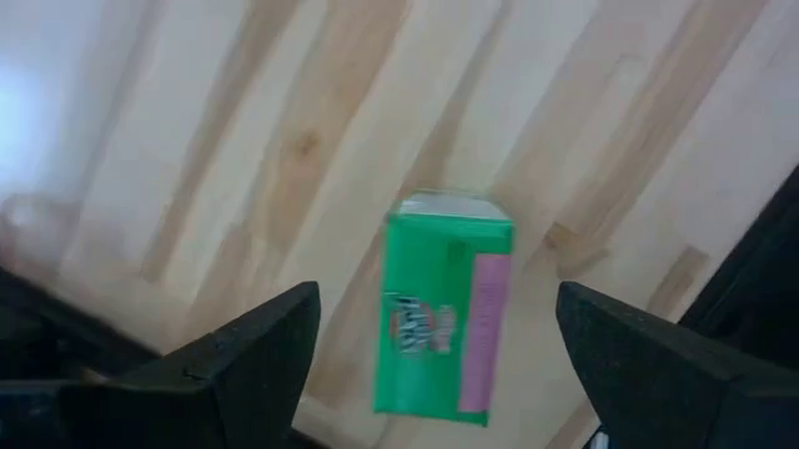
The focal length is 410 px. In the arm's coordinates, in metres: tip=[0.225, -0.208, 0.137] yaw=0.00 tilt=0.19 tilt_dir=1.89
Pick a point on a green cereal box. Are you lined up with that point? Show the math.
Green cereal box: at (443, 317)
Going straight down, the gripper lands at: (438, 275)
Offset right in the picture ≈ 0.002 m
Offset up in the picture ≈ -0.014 m
Picture right, in the arm's axes = (cos(yaw), sin(yaw)) = (cos(0.00), sin(0.00)) = (1.000, 0.000)
Picture up, in the arm's axes = (-sin(yaw), cos(yaw)) = (0.000, 1.000)
Move = offset right × picture right + offset up × picture up = 0.002 × (1.000, 0.000) + (-0.014) × (0.000, 1.000) = (0.002, -0.014) m
Goal = tip + move = (0.225, -0.208) + (0.002, -0.014) = (0.227, -0.222) m
Length of the move = √(0.002² + (-0.014)²) = 0.014 m
Lined up (within 0.02 m)? 0.014 < 0.02, so yes
